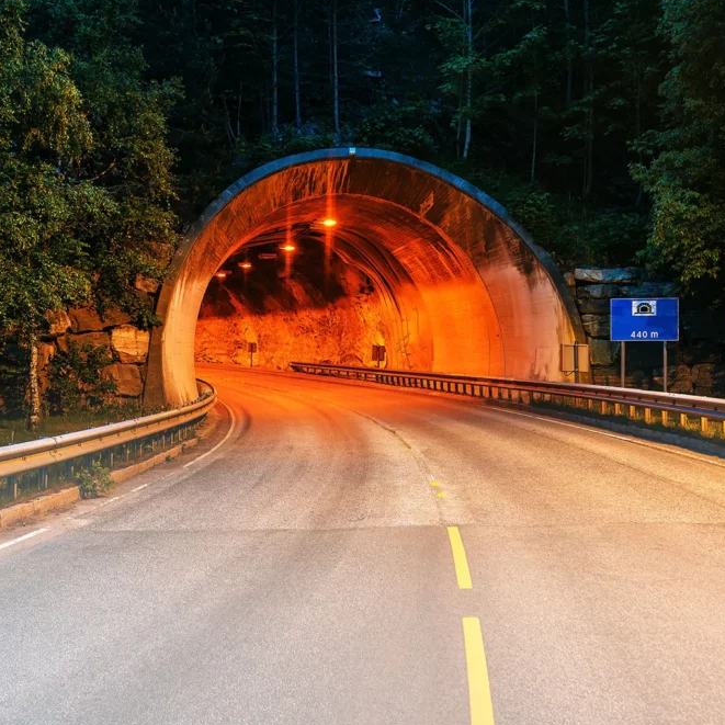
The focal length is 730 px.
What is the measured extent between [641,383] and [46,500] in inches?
893

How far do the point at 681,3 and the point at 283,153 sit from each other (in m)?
13.1

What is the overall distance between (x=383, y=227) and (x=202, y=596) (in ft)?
87.6

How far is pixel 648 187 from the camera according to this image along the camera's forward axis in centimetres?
2326

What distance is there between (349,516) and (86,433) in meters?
4.38

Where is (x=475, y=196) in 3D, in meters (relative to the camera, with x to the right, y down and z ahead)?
(4.11, -6.02, 26.59)

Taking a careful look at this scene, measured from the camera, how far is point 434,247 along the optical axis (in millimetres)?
30183

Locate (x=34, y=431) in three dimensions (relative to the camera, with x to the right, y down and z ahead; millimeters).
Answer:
(-6887, 1451, 15425)

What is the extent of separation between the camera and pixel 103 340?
20.8 metres

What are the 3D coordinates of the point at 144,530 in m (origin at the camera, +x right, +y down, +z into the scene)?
(-2.38, 1.83, 8.00)

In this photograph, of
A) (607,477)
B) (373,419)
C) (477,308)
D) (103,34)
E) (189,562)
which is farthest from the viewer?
(477,308)

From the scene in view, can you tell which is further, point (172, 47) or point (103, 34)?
point (172, 47)

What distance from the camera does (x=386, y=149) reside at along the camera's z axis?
27330mm

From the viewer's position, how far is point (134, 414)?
60.6ft

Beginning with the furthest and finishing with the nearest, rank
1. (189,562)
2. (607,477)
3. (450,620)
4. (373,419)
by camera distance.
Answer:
1. (373,419)
2. (607,477)
3. (189,562)
4. (450,620)

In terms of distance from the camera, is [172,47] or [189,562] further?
[172,47]

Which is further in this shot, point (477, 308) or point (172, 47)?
point (477, 308)

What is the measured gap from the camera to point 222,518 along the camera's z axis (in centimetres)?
859

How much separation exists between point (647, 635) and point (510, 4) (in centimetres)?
3733

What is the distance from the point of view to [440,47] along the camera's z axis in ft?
138

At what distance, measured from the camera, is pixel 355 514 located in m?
8.63

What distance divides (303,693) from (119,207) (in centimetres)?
1478

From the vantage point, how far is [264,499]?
9.75 m
